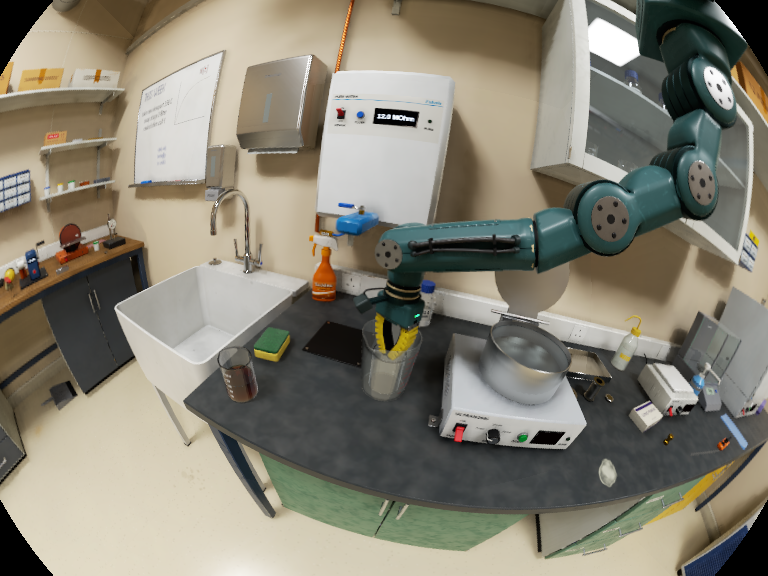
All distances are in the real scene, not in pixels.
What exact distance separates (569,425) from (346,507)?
2.237 ft

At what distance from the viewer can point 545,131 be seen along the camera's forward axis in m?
0.566

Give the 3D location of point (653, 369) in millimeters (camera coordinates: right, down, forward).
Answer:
(952, 288, 550)

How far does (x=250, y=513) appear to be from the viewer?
75.9cm

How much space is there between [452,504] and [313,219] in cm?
94.9

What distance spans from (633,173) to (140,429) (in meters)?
2.079

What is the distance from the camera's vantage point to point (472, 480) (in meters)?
0.361

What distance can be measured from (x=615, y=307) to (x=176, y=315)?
1.857 meters

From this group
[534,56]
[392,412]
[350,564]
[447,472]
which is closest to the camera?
[447,472]

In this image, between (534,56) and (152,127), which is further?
(152,127)

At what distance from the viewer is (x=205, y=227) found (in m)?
1.080

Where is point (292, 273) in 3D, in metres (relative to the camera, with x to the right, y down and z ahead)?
(-0.379, -0.060, 1.050)

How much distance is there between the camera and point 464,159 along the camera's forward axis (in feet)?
2.459

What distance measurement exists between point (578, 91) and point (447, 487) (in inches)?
33.30

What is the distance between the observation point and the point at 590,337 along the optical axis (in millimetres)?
807

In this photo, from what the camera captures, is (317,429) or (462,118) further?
(462,118)

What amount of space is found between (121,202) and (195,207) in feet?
3.553

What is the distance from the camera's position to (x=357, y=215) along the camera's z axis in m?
0.599

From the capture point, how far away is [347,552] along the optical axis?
0.693m

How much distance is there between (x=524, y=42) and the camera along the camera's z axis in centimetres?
52.5

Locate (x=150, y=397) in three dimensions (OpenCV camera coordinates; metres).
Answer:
(-1.497, 0.702, 1.119)

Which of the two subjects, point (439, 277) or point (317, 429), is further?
point (439, 277)

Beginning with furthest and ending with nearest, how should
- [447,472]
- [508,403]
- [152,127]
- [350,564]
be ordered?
[152,127] → [350,564] → [508,403] → [447,472]
